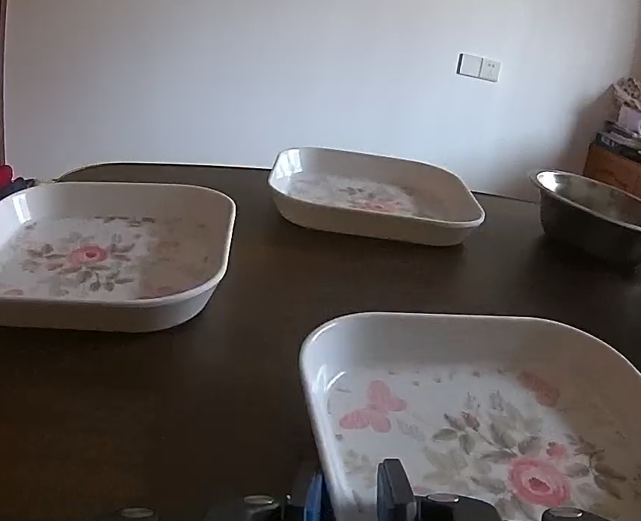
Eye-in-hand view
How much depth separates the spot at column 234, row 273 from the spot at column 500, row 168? Around 72.4 in
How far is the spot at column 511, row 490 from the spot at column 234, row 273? Around 7.0 in
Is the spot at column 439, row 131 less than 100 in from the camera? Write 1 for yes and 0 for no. 1
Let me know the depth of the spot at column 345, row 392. Around 7.9 in
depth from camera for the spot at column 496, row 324 Around 8.8 in
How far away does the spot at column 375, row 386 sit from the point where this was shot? Around 8.1 in
